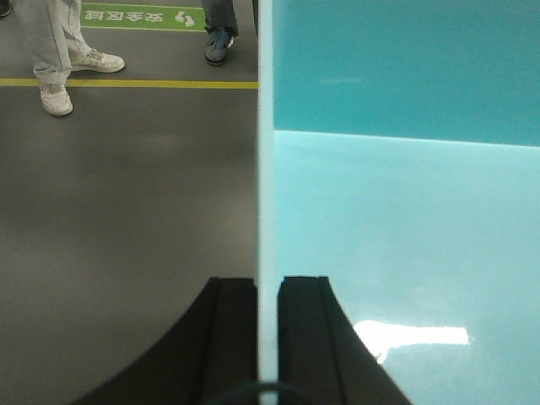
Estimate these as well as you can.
Which one's nearer, the spot at (x=89, y=267) or the spot at (x=443, y=391)?
Answer:
The spot at (x=443, y=391).
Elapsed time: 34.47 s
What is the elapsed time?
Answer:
34.47 s
Camera distance of the spot at (x=402, y=62)?
Answer:
Approximately 21.9 cm.
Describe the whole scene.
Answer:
Two black gripper fingers reach in from the bottom, on either side of a pale upright edge. To the right are smooth aqua-blue surfaces with a bright reflection, and to the left is a dark gray floor. At the top left, people's legs and shoes can be seen near a yellow floor line and a green sign with white markings.
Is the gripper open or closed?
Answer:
It is nearly closed, with only a narrow gap between its fingers.
From where this photo was taken, how far away is the pale aqua-blue bin at pixel (x=405, y=219)?
Answer:
Approximately 21.6 cm.
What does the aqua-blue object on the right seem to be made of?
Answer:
Smooth, shiny plastic
